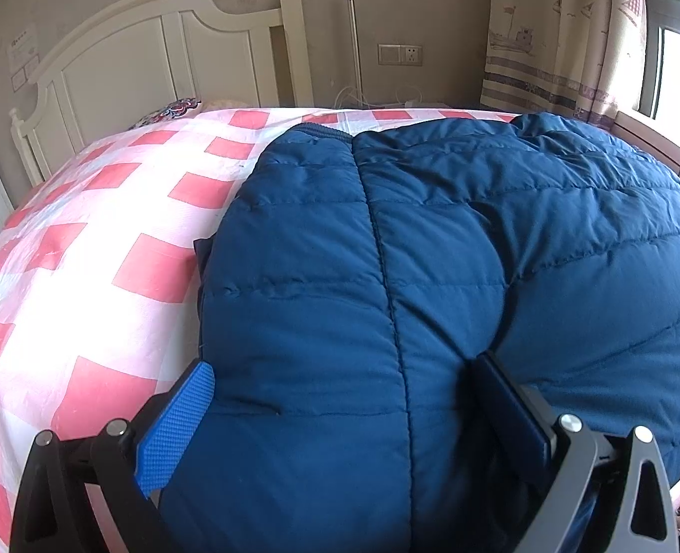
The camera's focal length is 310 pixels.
How distant is point 395,314 from the checked bedspread at 94,257 in m?
Answer: Approximately 0.215 m.
Pick the nearer of point 328,460 and the blue quilted jacket at 444,272.
Answer: Point 328,460 is closer.
How far is the blue quilted jacket at 444,272 located from point 328,460 in m?
Answer: Looks like 0.087 m.
How far off is the checked bedspread at 94,257 from whoever took this picture in m?
Answer: It's about 0.177 m away.
What's the distance to point 527,134 from the camera position in m?
Answer: 0.209 m.
How much distance separates the camera from point 528,317 in m?
Answer: Depth: 0.113 m.
Point 490,103 or point 395,314, which one's closer?
Answer: Point 395,314 is in front.
